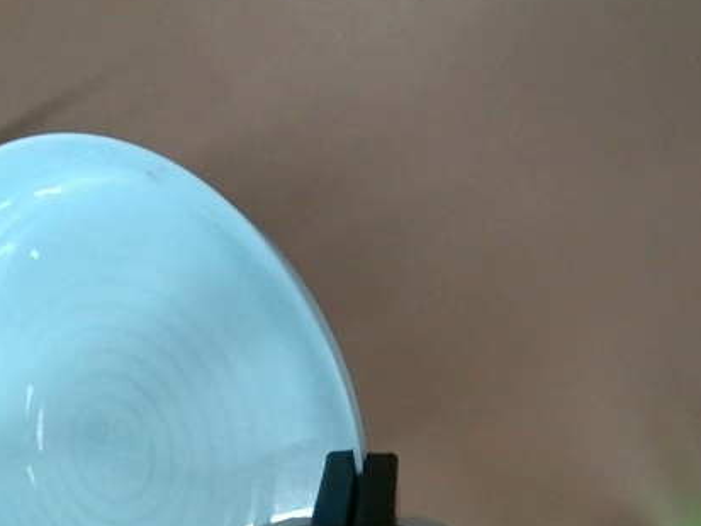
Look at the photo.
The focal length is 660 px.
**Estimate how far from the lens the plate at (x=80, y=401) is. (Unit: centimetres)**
20 cm

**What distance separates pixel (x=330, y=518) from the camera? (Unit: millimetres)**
130 mm

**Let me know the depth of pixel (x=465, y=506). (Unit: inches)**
26 in

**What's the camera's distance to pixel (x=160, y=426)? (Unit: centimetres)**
19 cm

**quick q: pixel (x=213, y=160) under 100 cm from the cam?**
Yes

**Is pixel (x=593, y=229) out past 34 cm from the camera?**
Yes

